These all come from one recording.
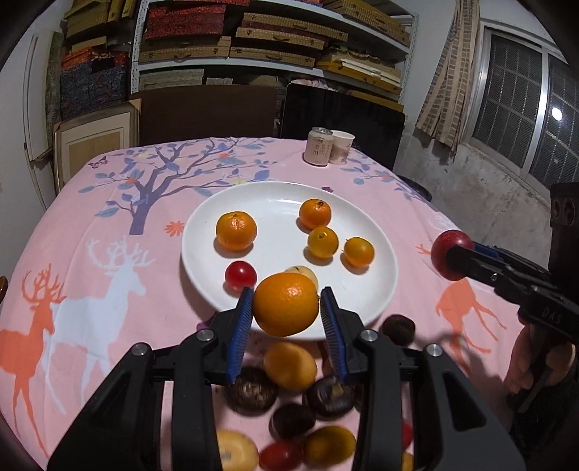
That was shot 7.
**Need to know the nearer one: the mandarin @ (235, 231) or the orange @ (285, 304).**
the orange

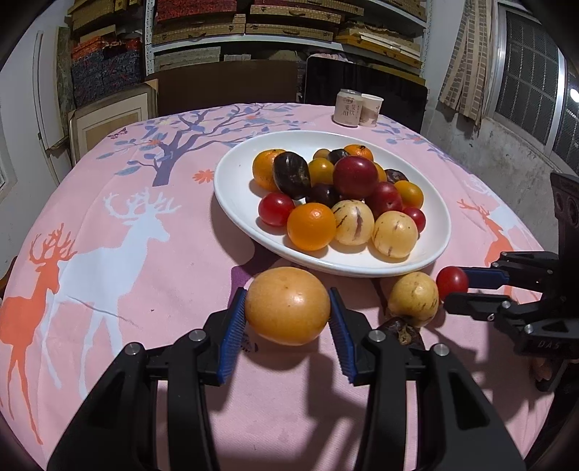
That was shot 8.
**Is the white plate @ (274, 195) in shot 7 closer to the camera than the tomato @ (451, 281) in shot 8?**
no

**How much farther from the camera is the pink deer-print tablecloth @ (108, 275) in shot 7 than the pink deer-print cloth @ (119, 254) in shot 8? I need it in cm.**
3.5 cm

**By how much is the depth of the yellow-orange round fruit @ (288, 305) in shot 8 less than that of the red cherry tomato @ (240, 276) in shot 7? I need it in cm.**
10.5 cm

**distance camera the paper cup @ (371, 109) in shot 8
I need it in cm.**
approximately 46.8 cm

